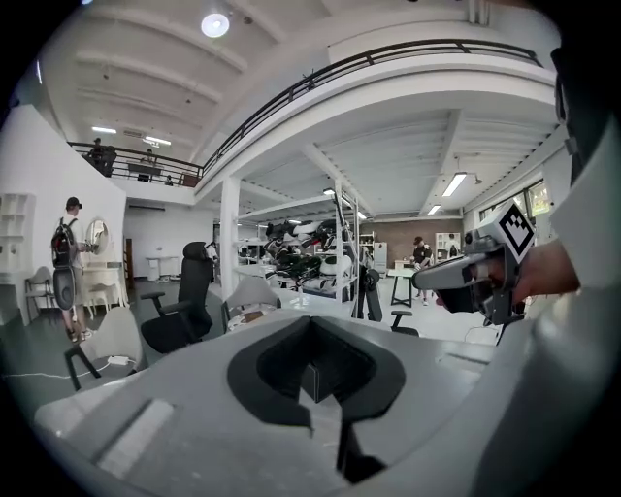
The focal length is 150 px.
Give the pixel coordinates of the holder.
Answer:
(312,381)

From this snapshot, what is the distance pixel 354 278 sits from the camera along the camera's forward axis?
170.2 cm

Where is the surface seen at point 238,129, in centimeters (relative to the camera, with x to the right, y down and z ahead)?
(-162.6, -265.2, 260.4)

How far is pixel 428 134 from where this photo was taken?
1436 millimetres

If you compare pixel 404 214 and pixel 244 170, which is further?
pixel 404 214

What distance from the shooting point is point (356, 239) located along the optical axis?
1812 mm

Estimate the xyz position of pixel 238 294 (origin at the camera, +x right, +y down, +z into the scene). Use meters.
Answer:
(-0.704, 0.475, 1.317)

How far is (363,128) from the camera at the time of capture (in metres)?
1.624

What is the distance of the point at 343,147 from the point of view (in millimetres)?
2062

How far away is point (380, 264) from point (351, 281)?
4.761m

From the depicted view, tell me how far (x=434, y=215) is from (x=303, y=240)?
19.757 ft

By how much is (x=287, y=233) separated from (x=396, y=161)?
2.481 metres

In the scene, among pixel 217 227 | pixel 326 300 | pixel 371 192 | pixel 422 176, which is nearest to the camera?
pixel 326 300

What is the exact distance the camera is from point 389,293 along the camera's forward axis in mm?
3934

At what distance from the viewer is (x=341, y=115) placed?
3.812 feet

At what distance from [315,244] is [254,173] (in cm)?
250.1

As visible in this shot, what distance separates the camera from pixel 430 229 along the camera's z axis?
15.860ft
